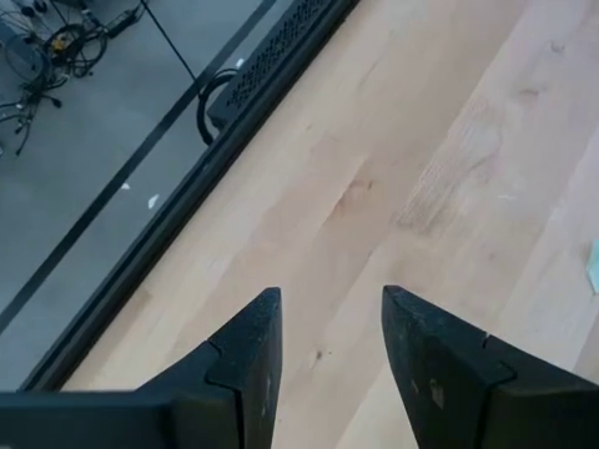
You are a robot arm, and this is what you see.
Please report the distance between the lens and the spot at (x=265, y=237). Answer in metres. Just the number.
0.337
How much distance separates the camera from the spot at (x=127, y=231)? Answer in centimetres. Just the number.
156.2
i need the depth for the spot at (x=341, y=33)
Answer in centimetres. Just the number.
42.2
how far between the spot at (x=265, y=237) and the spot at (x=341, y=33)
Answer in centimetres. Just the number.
23.8
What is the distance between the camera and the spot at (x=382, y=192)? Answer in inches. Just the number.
12.8
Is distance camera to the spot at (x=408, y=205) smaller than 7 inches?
No.
